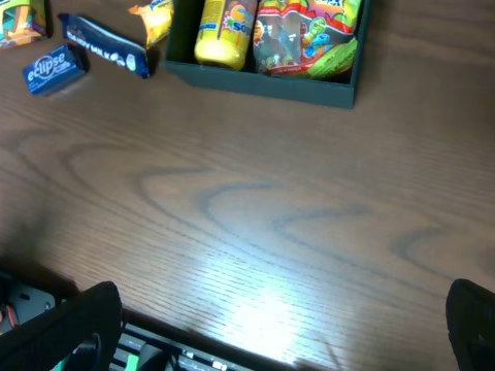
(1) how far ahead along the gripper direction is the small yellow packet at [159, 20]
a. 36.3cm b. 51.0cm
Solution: a.
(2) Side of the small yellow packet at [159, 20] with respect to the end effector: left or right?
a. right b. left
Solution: b.
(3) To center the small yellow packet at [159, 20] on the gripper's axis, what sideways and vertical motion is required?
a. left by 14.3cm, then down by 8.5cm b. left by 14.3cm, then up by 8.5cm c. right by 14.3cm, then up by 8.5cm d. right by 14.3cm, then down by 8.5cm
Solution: b.
